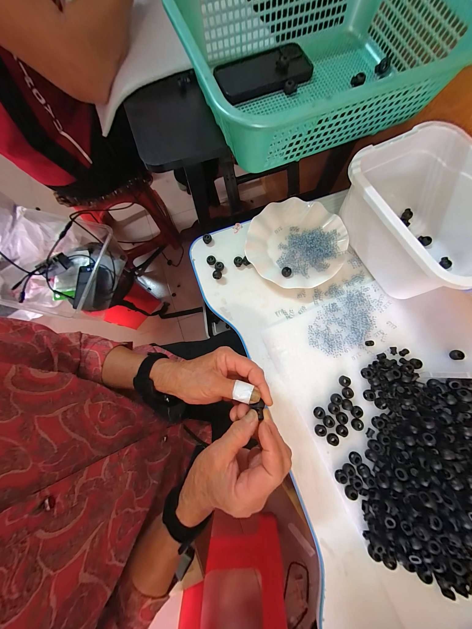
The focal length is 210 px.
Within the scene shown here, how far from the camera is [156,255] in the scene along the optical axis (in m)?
1.11

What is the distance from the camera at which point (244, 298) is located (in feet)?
1.30

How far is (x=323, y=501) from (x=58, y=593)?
32.9cm

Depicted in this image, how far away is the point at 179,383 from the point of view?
0.25 m

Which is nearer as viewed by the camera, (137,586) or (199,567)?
(137,586)

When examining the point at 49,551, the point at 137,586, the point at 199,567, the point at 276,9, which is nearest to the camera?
the point at 49,551

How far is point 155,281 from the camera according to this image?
1.12 m

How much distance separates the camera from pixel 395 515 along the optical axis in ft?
0.96

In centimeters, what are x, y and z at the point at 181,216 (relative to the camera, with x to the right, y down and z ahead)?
(-31.8, -57.5, 120.3)

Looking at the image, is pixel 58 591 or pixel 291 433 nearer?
pixel 58 591

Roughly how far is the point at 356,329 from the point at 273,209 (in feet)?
0.92

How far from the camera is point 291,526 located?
87.2 cm

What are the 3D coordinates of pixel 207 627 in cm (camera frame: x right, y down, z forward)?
(-10.7, 119.9, 78.5)

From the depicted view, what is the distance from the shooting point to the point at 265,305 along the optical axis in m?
0.39

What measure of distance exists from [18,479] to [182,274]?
38.70 inches

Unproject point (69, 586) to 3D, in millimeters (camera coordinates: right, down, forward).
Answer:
(-149, 243, 183)

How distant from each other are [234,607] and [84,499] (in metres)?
1.12

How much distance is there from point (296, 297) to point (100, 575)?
434 millimetres

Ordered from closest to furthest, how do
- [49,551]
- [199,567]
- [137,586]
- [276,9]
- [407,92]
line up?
1. [49,551]
2. [137,586]
3. [407,92]
4. [276,9]
5. [199,567]

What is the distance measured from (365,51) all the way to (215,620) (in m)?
1.75

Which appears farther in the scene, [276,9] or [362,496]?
[276,9]

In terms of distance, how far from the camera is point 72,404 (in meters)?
0.26

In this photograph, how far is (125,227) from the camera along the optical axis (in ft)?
3.82
